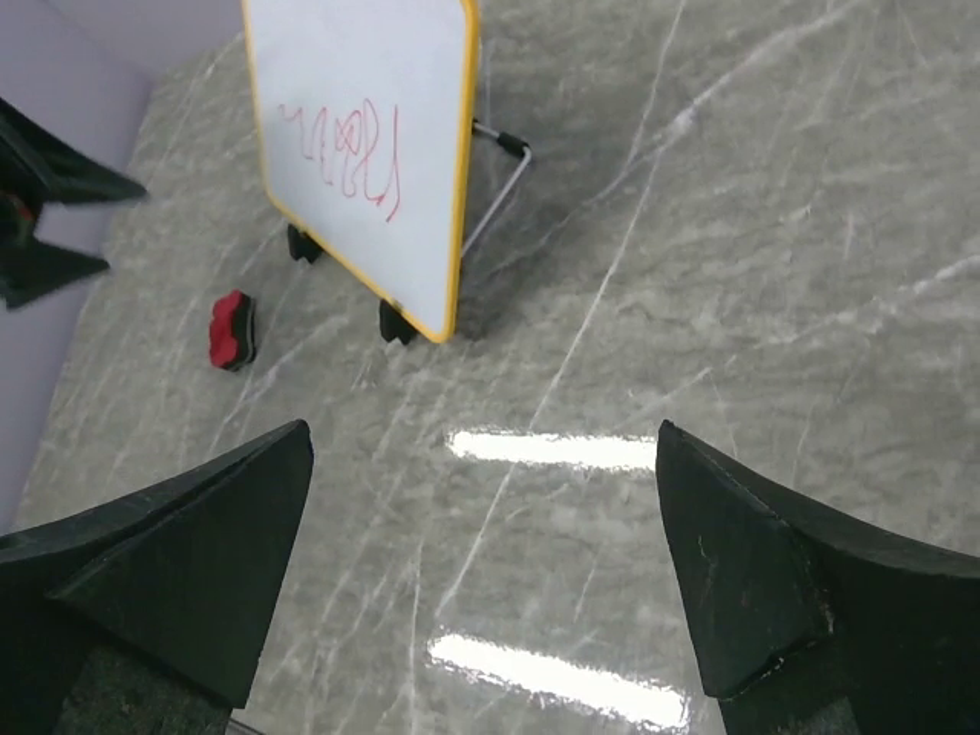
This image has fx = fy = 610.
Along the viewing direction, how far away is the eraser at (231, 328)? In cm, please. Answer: The eraser at (231, 328) lies at roughly 53.3 centimeters from the camera.
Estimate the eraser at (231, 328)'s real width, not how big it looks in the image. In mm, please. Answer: The physical width of the eraser at (231, 328) comes out to 41 millimeters.
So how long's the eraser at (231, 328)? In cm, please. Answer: In real life, the eraser at (231, 328) is about 7.5 centimeters long.
